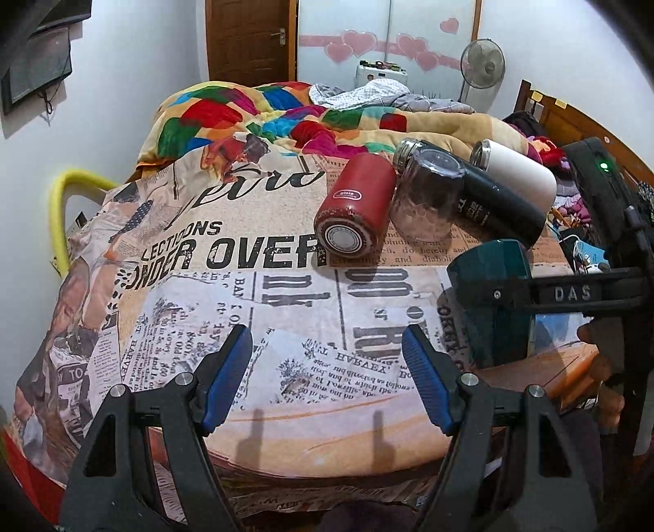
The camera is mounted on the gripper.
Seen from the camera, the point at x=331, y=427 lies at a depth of 5.7 in.
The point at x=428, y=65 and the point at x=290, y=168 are 78.8 in apart.
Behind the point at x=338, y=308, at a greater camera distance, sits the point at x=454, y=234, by 2.3 in.
